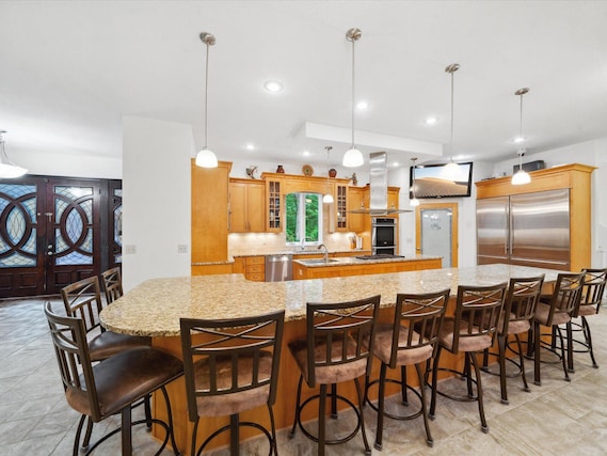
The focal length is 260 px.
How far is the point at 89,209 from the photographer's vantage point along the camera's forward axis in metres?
5.46

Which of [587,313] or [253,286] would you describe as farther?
[587,313]

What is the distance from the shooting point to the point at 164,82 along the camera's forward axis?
271cm

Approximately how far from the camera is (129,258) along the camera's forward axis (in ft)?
11.1

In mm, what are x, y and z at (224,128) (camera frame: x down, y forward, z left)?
(-1507, 3925, 1204)

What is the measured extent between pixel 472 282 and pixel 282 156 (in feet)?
13.4

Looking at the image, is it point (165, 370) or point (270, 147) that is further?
point (270, 147)

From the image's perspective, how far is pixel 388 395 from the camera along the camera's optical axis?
2.14 meters

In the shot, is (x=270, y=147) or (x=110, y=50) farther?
(x=270, y=147)

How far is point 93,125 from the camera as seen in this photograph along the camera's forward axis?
378cm

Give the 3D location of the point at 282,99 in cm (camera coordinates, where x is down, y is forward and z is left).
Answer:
(-152, 307, 26)

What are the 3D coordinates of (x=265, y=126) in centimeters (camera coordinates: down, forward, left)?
(-151, 384, 58)

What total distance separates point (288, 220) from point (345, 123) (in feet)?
9.00

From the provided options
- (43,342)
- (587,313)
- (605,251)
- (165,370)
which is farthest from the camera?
(605,251)

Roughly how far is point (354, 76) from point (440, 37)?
777 mm

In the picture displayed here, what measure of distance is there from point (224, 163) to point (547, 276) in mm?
4172

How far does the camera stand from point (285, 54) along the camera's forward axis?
229 cm

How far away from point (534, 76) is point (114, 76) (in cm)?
425

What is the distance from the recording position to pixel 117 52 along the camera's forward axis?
7.43 ft

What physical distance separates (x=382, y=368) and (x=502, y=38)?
271cm

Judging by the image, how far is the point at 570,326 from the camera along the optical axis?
7.82 ft

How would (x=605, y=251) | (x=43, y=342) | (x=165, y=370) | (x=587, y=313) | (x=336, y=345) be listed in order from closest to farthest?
(x=165, y=370) → (x=336, y=345) → (x=587, y=313) → (x=43, y=342) → (x=605, y=251)

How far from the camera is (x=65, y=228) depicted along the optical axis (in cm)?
530
